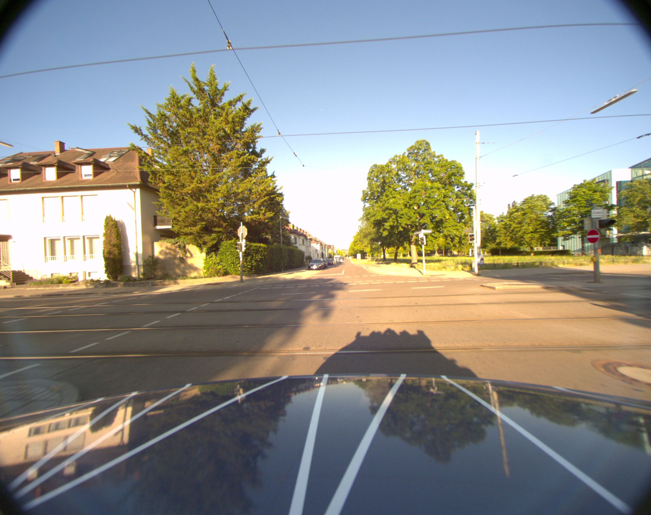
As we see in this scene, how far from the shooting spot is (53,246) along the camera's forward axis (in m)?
18.4

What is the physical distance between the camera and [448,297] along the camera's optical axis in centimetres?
847

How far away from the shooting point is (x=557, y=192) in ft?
161

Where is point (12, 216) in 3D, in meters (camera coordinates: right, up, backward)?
(-24.61, 3.43, -17.91)

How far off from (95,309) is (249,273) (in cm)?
1067

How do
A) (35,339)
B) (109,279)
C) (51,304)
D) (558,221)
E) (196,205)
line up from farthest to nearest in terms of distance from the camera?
1. (558,221)
2. (109,279)
3. (196,205)
4. (51,304)
5. (35,339)

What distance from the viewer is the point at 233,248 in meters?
17.6

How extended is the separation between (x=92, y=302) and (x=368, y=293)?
41.7 feet

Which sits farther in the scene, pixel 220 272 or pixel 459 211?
pixel 459 211

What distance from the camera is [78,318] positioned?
23.7ft

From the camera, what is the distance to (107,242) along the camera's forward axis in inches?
651

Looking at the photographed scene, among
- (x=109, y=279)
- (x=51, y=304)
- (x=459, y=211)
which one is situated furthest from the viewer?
(x=459, y=211)

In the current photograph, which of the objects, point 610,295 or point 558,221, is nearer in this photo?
point 610,295

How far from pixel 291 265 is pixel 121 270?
17.9 m

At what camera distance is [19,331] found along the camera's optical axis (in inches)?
238

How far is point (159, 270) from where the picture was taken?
18352 millimetres

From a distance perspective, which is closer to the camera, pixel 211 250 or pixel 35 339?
pixel 35 339

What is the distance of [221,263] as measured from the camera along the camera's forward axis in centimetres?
1878

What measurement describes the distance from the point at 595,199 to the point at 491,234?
21.6 metres

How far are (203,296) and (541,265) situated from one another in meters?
25.0

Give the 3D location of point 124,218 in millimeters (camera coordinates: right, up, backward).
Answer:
(-15387, 3132, -17427)

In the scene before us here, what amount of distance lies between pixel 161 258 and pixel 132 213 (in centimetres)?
386

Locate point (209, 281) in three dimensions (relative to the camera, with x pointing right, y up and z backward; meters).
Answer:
(-8.48, -1.53, -16.47)
